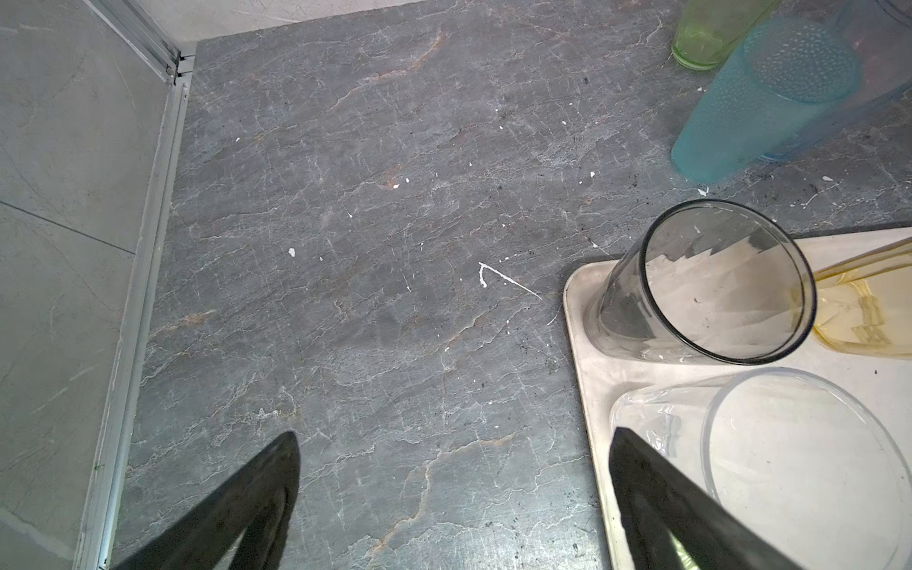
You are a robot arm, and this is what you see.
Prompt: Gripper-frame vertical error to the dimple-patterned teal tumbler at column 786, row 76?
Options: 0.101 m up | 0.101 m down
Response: 0.101 m up

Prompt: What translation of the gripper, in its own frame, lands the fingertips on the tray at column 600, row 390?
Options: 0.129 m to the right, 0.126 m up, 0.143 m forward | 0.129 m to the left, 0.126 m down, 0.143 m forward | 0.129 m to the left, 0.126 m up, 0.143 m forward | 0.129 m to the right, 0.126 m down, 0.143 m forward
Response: 0.129 m to the right, 0.126 m down, 0.143 m forward

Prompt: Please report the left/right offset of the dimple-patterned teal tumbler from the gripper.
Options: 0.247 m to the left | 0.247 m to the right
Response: 0.247 m to the right

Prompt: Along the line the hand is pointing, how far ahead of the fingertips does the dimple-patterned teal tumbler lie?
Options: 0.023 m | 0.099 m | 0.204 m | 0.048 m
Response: 0.204 m

